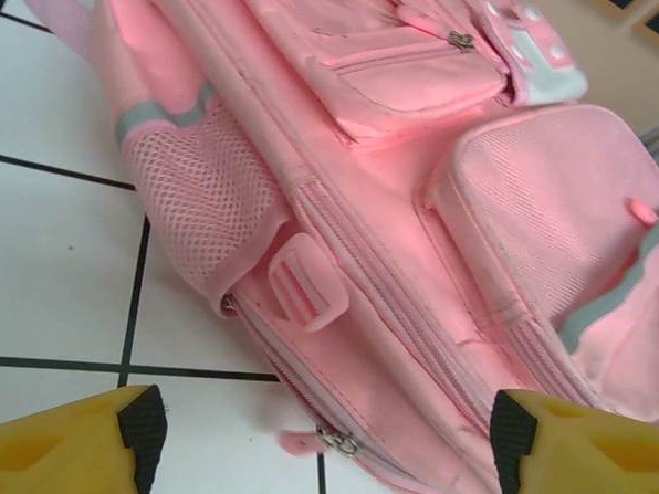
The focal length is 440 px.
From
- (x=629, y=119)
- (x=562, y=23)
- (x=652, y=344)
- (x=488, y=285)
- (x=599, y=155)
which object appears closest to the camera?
(x=488, y=285)

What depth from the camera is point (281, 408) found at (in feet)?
0.74

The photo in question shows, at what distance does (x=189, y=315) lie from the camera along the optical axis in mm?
224

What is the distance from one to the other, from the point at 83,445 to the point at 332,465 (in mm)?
183

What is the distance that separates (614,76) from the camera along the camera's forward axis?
0.62 metres

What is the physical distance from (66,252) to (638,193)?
0.32 meters

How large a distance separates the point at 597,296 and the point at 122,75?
244 mm

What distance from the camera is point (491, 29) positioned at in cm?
27.7

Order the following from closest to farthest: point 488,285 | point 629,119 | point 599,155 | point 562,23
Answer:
1. point 488,285
2. point 599,155
3. point 562,23
4. point 629,119

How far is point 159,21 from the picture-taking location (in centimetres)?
20.8

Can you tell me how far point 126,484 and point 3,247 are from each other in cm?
17.0

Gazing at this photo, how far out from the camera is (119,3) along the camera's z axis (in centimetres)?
20.6

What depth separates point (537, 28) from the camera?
1.014 feet

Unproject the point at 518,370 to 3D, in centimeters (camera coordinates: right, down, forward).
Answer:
(7.5, 4.9, 17.4)

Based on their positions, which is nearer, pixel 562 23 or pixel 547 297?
pixel 547 297

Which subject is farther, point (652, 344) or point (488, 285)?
point (652, 344)

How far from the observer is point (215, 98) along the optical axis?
193mm

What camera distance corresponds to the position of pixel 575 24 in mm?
546

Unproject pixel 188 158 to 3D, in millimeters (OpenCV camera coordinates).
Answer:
(-61, -38, 188)

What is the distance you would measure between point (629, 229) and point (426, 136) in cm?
13.3

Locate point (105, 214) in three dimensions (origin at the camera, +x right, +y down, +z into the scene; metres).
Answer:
(-0.118, -0.017, 0.227)

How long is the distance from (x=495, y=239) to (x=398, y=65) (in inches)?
3.92

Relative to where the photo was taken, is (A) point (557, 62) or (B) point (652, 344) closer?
(B) point (652, 344)
